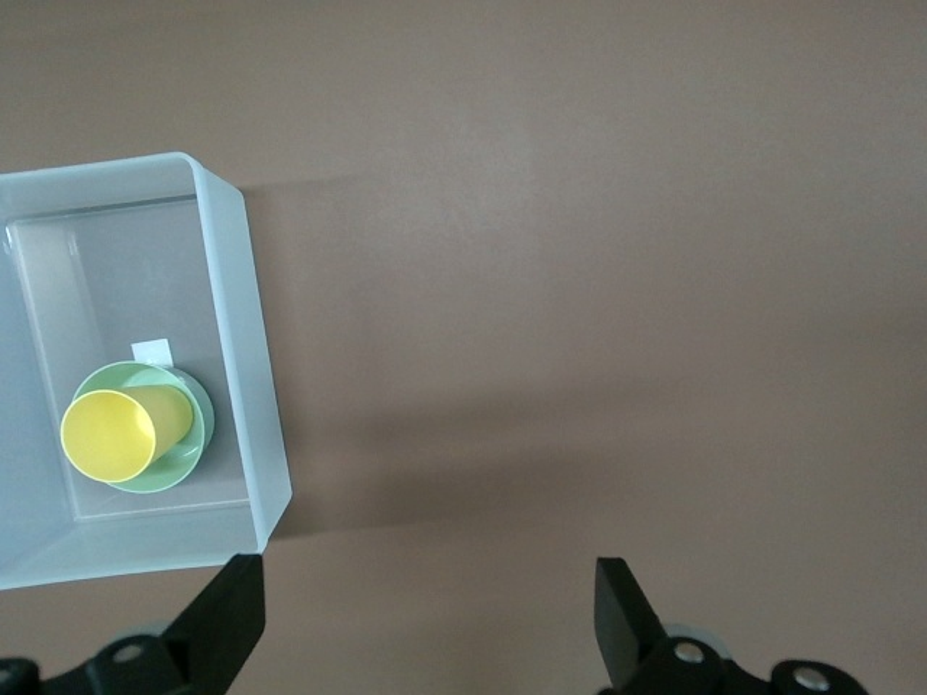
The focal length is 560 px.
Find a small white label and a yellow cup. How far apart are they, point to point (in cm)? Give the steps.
Small white label: pixel (152, 351), depth ≈ 53.0 cm
Yellow cup: pixel (118, 430), depth ≈ 45.2 cm
Gap in the image plane ≈ 6.7 cm
Depth gap = 53.0 − 45.2 = 7.8 cm
Straight-line distance = √(gap in the image plane² + depth gap²) = √(6.7² + 7.8²) = 10.3 cm
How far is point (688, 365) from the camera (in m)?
0.525
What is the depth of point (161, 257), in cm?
51.7
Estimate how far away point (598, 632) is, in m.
0.144
